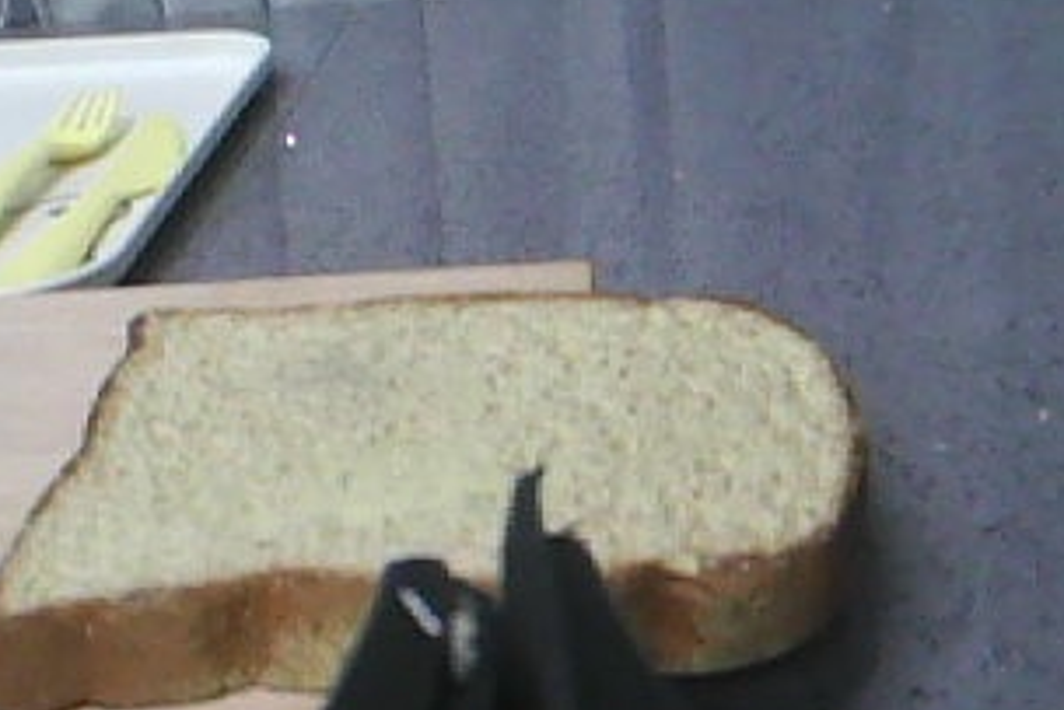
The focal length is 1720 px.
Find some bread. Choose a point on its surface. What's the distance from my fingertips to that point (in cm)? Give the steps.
Where the fingertips would meet: pixel (502, 683), depth: about 11.7 cm
Bread: pixel (271, 452), depth: about 30.6 cm
Forward = object depth - fingertip depth = 30.6 - 11.7 = 18.9 cm
Right of the fingertips: about -3.6 cm
Down from the fingertips: about 1.1 cm
Total distance = sqrt(forward^2 + right^2 + down^2) = sqrt(18.9^2 + (-3.6)^2 + 1.1^2) = 19.3 cm
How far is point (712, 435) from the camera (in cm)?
29.6
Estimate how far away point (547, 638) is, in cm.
9.8
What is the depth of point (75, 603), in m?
0.265
